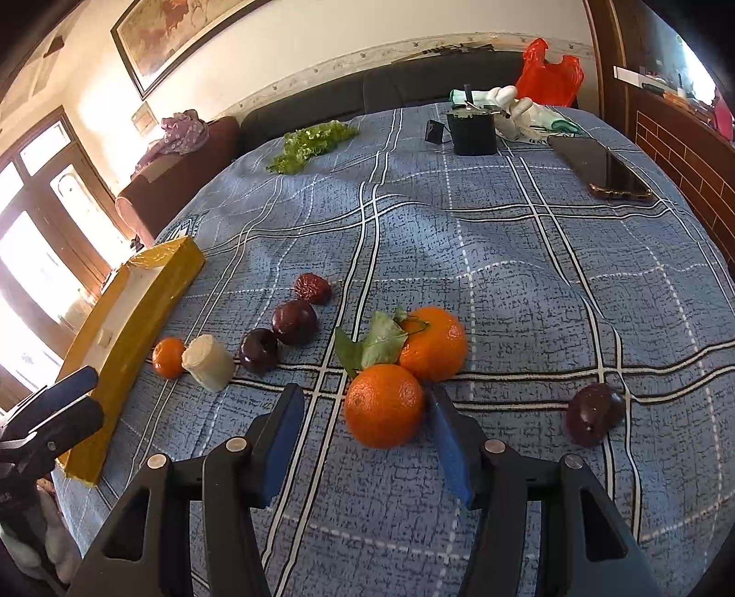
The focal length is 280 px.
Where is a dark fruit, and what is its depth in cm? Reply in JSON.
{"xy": [294, 318], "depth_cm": 16.7}
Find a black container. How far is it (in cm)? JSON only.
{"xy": [471, 127], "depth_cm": 24.3}
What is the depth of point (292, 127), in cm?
125.3
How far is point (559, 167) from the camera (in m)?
0.207
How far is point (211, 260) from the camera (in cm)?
30.1
